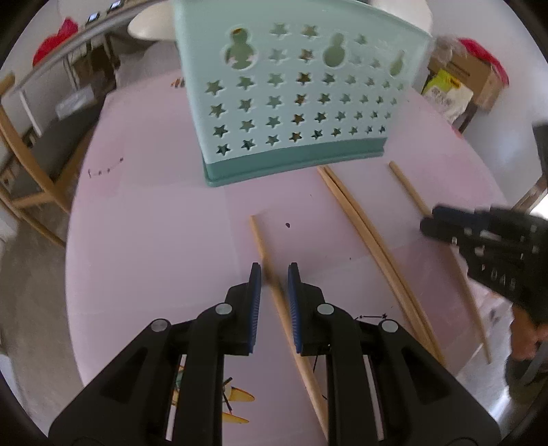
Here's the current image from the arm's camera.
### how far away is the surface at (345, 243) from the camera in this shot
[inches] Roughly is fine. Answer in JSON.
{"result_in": 6}

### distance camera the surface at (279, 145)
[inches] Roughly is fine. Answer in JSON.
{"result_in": 6}

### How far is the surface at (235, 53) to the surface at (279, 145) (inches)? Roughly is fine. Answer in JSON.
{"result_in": 3}

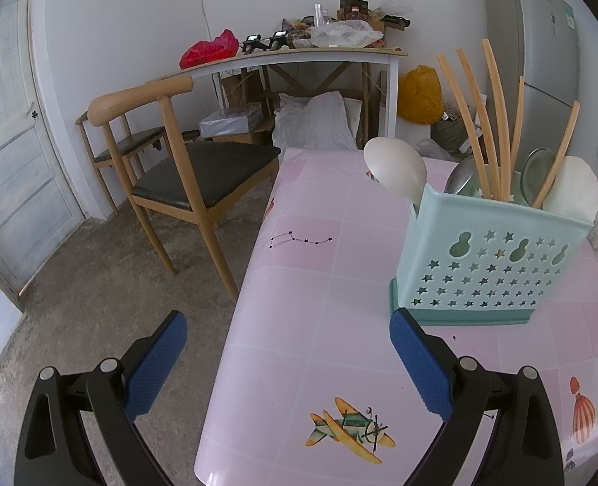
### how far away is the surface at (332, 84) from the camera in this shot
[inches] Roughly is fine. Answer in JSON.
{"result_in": 63}

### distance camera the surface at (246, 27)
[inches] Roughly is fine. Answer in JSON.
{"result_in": 62}

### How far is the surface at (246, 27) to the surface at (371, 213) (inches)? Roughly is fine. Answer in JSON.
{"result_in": 89}

